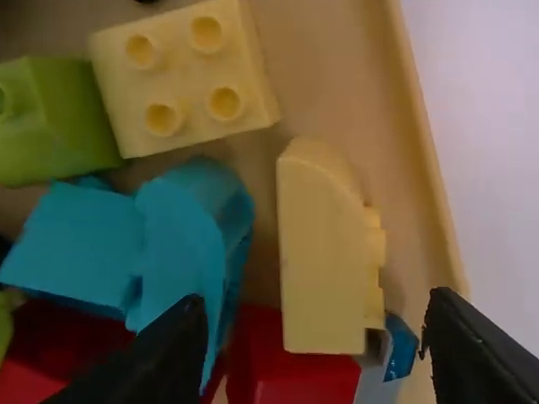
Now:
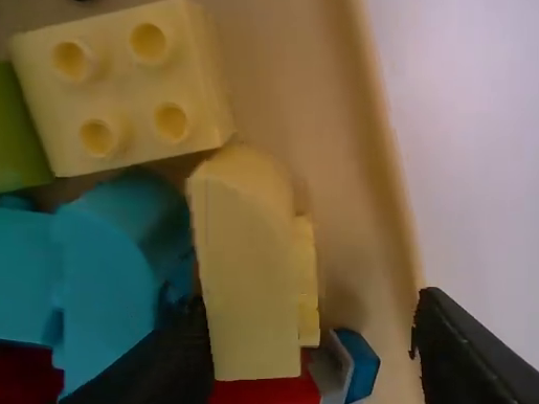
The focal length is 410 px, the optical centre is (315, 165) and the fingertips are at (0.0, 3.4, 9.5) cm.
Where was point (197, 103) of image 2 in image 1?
[248, 86]
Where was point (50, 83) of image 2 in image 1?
[122, 72]
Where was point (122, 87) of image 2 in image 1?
[183, 73]
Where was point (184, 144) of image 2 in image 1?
[238, 124]
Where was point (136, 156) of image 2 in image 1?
[195, 136]
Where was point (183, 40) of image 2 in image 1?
[236, 30]
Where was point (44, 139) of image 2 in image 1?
[114, 124]
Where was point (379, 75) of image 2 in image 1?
[414, 67]
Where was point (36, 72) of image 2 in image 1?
[110, 64]
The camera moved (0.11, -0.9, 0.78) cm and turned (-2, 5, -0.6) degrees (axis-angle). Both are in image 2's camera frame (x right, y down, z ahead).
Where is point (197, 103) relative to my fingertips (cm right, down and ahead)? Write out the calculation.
Same point in image 1: (248, 86)
Lens distortion: small
Corrected for the turn = (248, 86) rotated by (2, -5, 0.6) degrees = (211, 69)
Disparity in y = 69 - 103 = -34 px
Pixels from centre = 69 - 165 = -96 px
Depth = (focal length * move down - pixels from centre * move ahead) / disparity = (410 * (-0.9) - (-96) * 0.78) / (-34) = (-369 - (-74.88)) / (-34) = -294.12 / (-34) = 8.7 cm
Right of the camera = (x - centre x) * depth / focal length = (197 - 315) * 8.7 / 410 = -2.5 cm
Down from the camera = (y - centre y) * depth / focal length = (103 - 165) * 8.7 / 410 = -1.3 cm
Offset = (right, down, depth) - fingertips = (-2.5, -1.3, 8.7) - (0.0, 3.4, 9.5) = (-2.5, -4.7, -0.8) cm
Between the fingers? no
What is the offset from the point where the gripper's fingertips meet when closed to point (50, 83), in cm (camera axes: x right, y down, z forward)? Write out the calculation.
Same point in image 1: (122, 72)
Lens distortion: small
Corrected for the turn = (122, 72) rotated by (2, -5, 0.6) degrees = (75, 50)
Disparity in y = 50 - 83 = -33 px
Pixels from centre = 50 - 165 = -115 px
Depth = (focal length * move down - pixels from centre * move ahead) / disparity = (410 * (-0.9) - (-115) * 0.78) / (-33) = (-369 - (-89.7)) / (-33) = -279.3 / (-33) = 8.5 cm
Right of the camera = (x - centre x) * depth / focal length = (50 - 315) * 8.5 / 410 = -5.5 cm
Down from the camera = (y - centre y) * depth / focal length = (83 - 165) * 8.5 / 410 = -1.7 cm
Offset = (right, down, depth) - fingertips = (-5.5, -1.7, 8.5) - (0.0, 3.4, 9.5) = (-5.5, -5.1, -1.0) cm
Between the fingers? no
